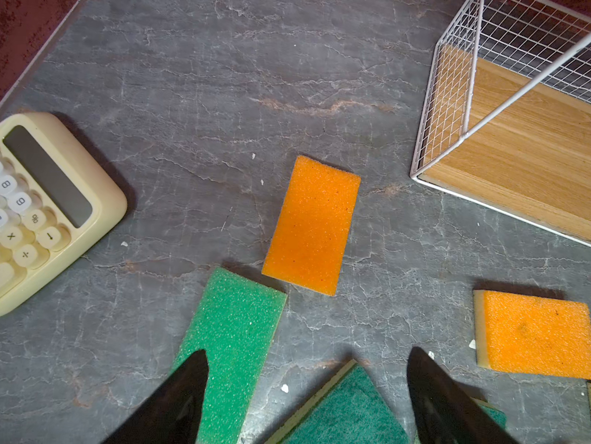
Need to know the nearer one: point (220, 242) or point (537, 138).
point (220, 242)
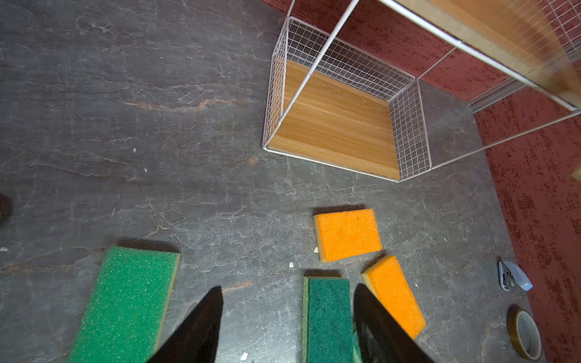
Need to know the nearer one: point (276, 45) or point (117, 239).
point (117, 239)
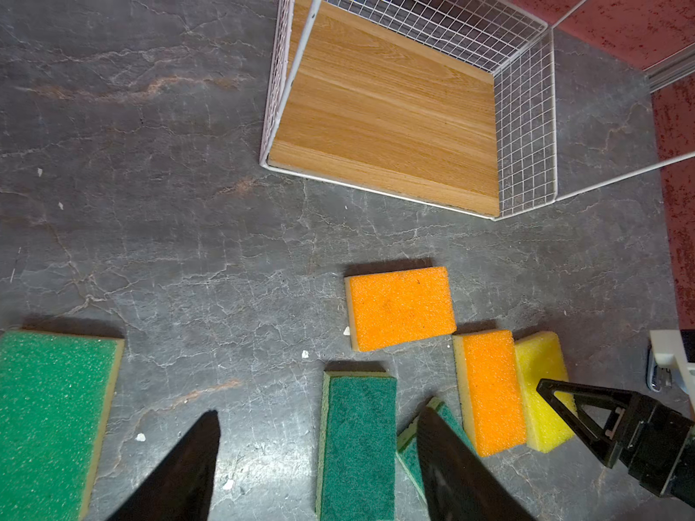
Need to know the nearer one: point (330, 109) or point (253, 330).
point (253, 330)
